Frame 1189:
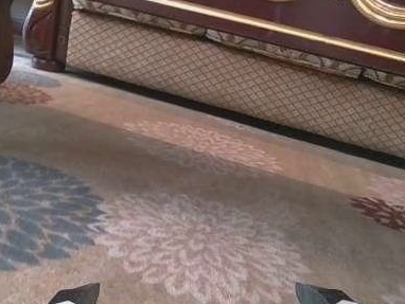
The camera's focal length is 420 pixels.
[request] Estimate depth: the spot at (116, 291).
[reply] around 0.46 m
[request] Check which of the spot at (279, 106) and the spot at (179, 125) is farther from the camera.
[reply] the spot at (279, 106)
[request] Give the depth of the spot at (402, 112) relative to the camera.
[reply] around 1.45 m
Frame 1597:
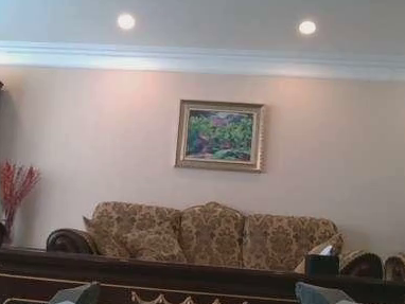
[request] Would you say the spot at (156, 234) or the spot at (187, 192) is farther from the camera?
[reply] the spot at (187, 192)
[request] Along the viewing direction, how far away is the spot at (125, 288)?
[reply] around 1.55 m
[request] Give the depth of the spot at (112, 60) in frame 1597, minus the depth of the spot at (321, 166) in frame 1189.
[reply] 2.83 m
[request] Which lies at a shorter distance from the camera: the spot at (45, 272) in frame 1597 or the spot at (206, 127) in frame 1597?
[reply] the spot at (45, 272) in frame 1597
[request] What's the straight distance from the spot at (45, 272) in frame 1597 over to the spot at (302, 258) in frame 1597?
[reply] around 2.04 m
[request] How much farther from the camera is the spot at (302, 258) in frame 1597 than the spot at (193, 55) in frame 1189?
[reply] 1.50 m
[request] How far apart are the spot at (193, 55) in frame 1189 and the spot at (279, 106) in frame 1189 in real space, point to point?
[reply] around 0.36 m
